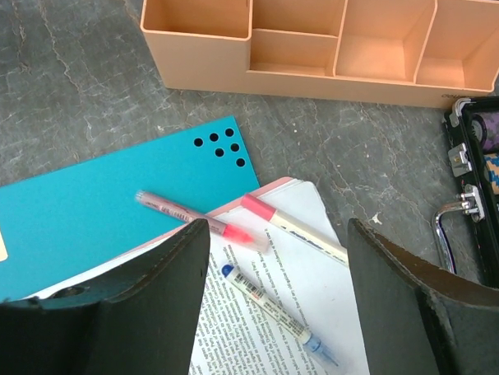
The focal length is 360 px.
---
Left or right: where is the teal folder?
left
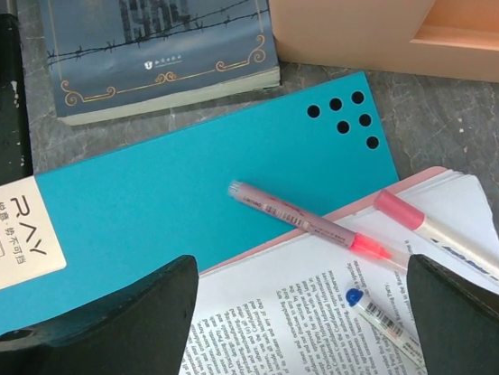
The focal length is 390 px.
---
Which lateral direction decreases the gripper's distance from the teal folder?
left
